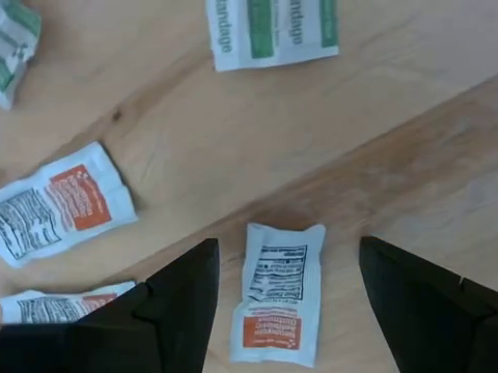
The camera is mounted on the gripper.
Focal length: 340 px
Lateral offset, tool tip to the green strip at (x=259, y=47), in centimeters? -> left: 0.9
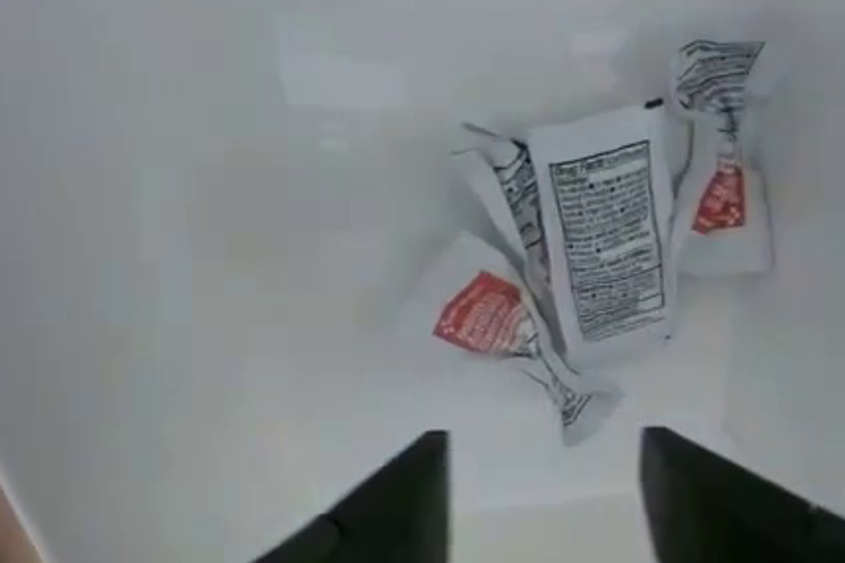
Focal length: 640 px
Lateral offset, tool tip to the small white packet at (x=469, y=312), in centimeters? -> left: 1.3
